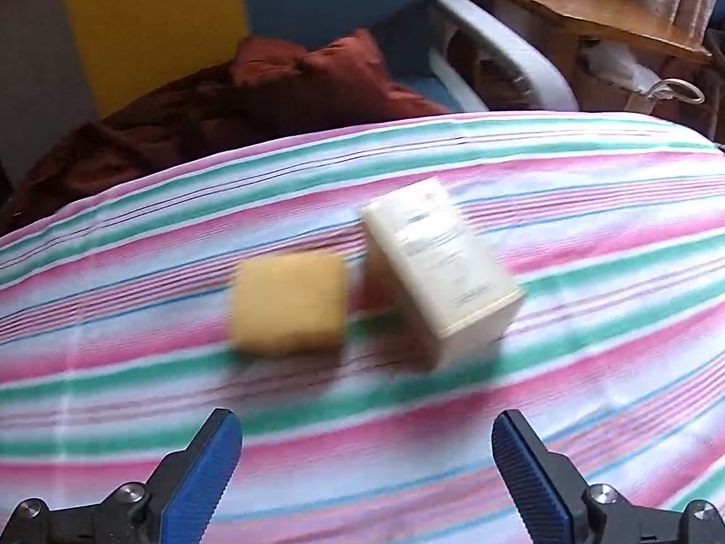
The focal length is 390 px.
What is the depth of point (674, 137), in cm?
33.6
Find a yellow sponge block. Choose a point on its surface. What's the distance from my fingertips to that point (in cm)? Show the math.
Where the fingertips would meet: pixel (368, 414), depth ≈ 12.9 cm
Yellow sponge block: pixel (289, 302), depth ≈ 21.0 cm
Forward = object depth - fingertip depth = 21.0 - 12.9 = 8.1 cm
Right of the fingertips ≈ -4.2 cm
Down from the fingertips ≈ -3.9 cm
Total distance = √(forward² + right² + down²) = √(8.1² + (-4.2)² + (-3.9)²) = 9.9 cm
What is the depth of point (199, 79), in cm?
58.9
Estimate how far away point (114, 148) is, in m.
0.479
